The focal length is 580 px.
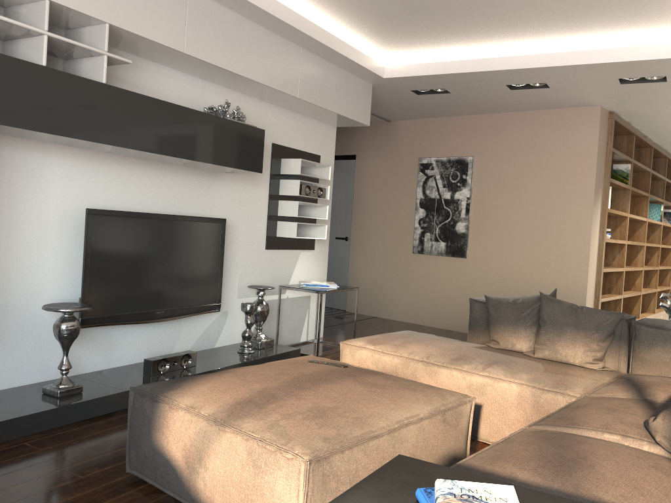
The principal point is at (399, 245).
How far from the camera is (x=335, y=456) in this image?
1.86 metres

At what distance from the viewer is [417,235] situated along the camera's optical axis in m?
7.00

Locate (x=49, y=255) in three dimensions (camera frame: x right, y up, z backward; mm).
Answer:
(-1973, -53, -3255)

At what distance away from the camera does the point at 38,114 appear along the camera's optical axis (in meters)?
2.78

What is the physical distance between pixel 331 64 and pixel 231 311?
2.22m

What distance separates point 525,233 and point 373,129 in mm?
2530

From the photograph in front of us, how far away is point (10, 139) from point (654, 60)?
4.22 meters

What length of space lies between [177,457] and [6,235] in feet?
5.81

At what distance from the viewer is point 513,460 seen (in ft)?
5.76

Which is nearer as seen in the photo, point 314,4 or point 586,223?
point 314,4

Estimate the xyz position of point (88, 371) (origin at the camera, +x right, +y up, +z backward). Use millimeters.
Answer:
(-1894, -769, -3519)

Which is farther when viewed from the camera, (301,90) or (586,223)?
(586,223)

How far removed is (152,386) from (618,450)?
1.80 meters

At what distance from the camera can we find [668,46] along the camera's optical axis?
4.22m

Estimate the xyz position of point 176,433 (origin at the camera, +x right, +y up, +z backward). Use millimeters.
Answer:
(-828, -698, -2144)

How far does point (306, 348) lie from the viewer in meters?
5.16

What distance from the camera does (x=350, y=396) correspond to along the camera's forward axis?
228cm

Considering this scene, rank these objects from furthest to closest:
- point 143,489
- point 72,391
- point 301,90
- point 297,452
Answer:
point 301,90 → point 72,391 → point 143,489 → point 297,452

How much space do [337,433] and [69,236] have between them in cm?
231

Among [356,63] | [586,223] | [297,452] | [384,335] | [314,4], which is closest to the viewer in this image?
[297,452]

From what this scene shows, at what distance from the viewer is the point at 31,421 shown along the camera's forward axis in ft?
9.01

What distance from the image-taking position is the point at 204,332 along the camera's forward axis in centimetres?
435

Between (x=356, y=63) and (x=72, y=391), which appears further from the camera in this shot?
(x=356, y=63)
